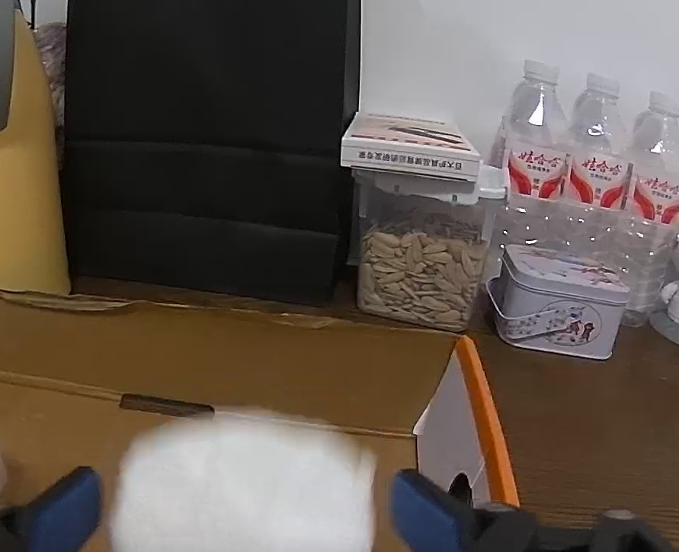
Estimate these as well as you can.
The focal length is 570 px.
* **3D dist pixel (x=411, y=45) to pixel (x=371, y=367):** 33.8 cm
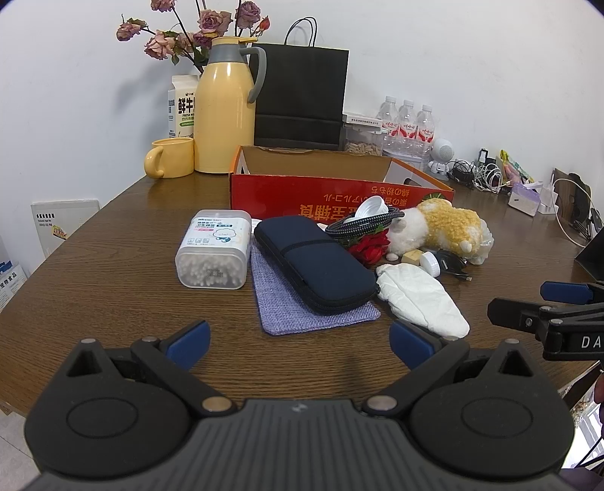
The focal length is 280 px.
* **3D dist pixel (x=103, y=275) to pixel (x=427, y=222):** 37.0 cm
